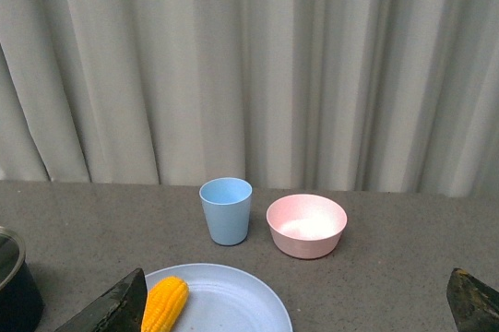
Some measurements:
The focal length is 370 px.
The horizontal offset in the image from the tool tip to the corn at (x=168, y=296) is 11.2 cm left.
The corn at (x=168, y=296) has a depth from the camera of 41.6 cm.
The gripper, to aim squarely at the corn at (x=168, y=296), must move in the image down.
